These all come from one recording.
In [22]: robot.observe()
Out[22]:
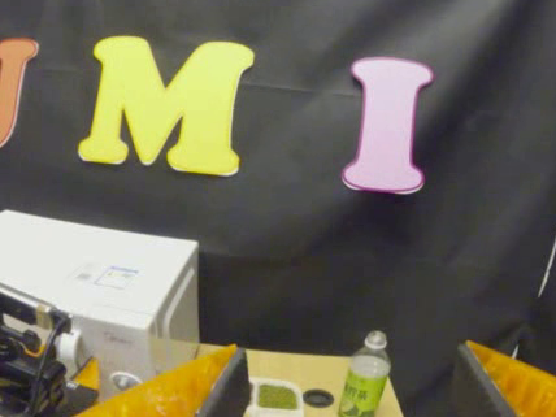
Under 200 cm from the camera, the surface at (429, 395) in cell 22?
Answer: yes
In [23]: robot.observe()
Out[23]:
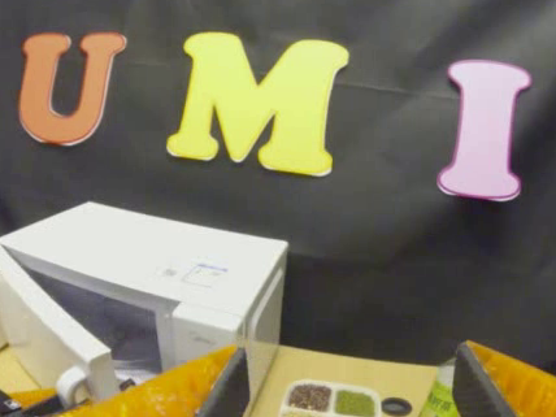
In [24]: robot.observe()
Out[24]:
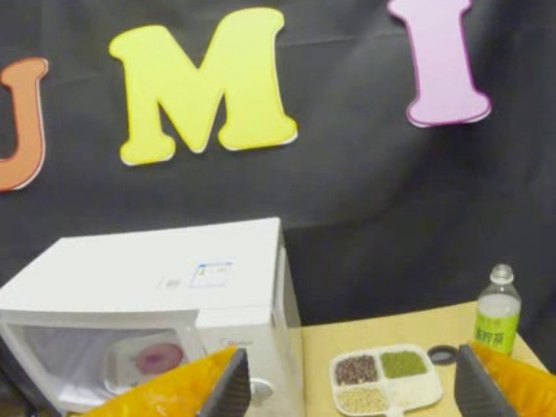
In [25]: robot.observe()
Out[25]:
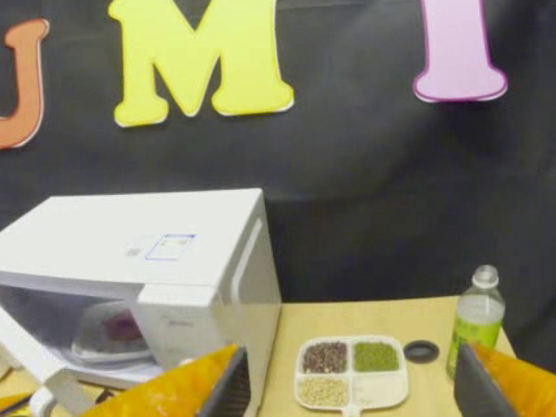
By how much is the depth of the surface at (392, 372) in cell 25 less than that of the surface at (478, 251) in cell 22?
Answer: 31.1 cm
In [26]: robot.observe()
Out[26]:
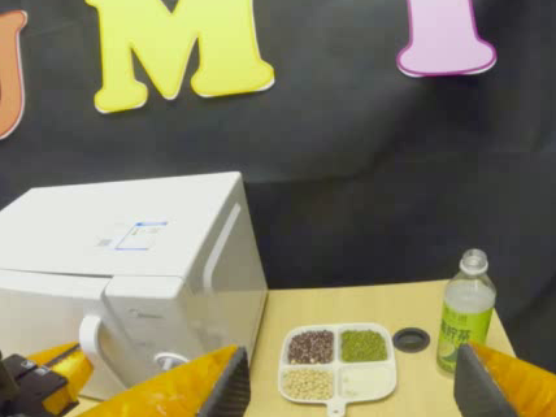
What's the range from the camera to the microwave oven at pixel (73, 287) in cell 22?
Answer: 50.9 cm
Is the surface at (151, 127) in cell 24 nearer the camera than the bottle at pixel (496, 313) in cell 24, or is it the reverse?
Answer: the bottle at pixel (496, 313) in cell 24
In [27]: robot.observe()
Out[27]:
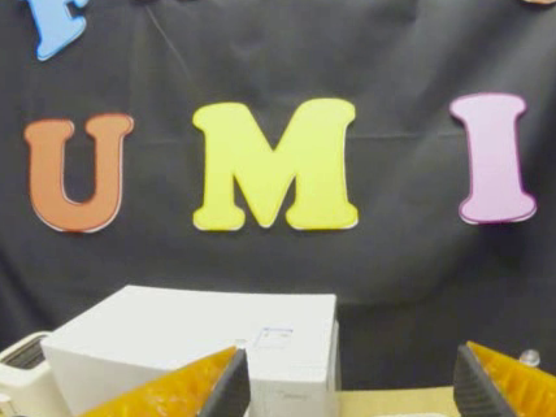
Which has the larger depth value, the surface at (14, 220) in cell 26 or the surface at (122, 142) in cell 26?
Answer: the surface at (122, 142) in cell 26
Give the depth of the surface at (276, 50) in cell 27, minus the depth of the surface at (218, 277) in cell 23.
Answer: 28.0 cm
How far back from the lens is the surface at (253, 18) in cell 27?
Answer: 84.1 cm
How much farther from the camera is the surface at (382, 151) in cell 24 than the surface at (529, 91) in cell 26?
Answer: 16.3 cm
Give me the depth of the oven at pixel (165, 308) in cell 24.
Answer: 45.2 cm
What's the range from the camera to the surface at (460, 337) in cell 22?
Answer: 91.0 cm
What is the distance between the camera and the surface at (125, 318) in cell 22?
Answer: 46.2 cm
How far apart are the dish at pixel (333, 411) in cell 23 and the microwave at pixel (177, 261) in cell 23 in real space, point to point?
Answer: 36.1 cm
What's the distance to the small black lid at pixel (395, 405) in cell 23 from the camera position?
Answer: 61.0 cm
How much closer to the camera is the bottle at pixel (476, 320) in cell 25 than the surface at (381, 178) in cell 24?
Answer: 34.3 cm
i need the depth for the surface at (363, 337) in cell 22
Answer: 91.4 cm
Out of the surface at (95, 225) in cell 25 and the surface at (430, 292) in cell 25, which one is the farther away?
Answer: the surface at (430, 292) in cell 25
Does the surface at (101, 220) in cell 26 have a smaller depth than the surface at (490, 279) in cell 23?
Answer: yes
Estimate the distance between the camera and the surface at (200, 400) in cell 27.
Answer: 10.6 cm
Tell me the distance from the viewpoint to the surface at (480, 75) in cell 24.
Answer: 71.0 cm
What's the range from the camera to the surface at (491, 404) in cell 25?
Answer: 9.5 cm
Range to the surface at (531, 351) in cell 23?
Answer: 78.4 cm
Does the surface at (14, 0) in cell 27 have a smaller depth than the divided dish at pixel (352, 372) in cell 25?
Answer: no
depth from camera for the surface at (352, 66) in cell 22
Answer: 78.6 cm
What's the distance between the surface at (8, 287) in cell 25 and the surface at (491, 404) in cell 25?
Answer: 66.8 cm
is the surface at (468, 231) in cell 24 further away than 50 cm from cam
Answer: yes
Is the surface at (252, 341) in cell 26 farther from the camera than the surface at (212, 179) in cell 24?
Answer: no
